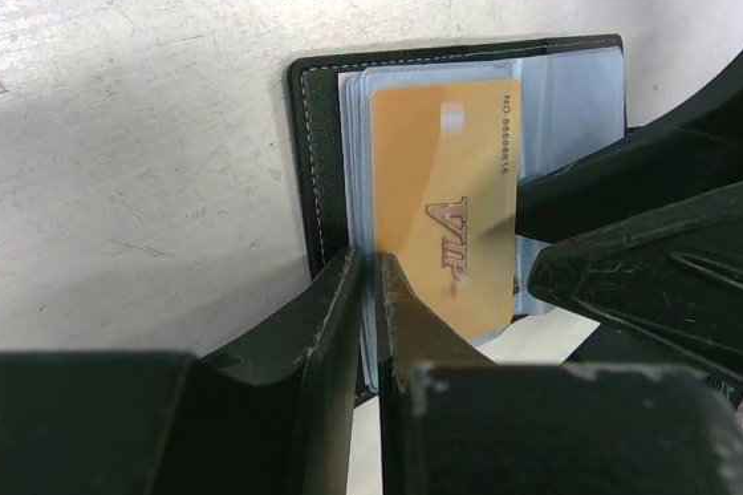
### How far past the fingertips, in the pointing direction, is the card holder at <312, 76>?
3.0cm ahead.

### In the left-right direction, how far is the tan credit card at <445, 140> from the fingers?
Roughly 2.2cm to the right for the tan credit card at <445, 140>.

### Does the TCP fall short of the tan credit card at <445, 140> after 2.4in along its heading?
No.

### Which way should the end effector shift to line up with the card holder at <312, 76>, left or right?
Left!

